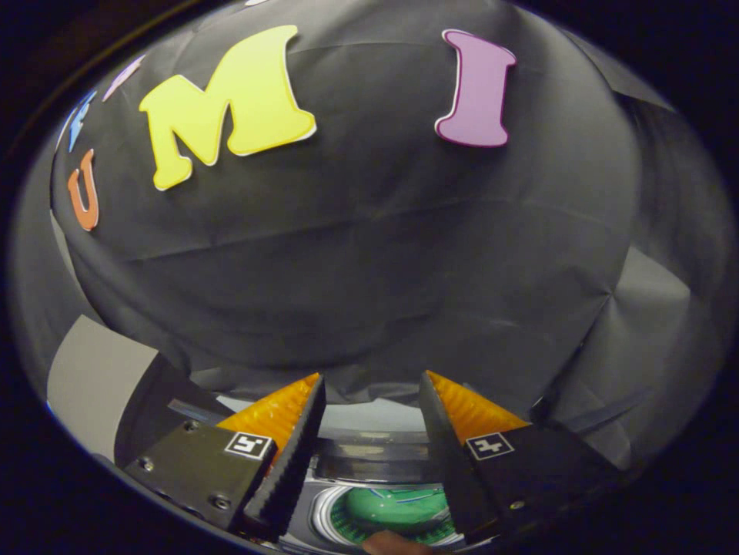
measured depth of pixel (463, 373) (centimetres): 76.5
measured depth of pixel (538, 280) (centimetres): 46.4
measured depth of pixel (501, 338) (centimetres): 60.8
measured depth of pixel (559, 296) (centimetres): 44.0
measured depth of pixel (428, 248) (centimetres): 48.3
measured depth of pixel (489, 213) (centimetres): 42.5
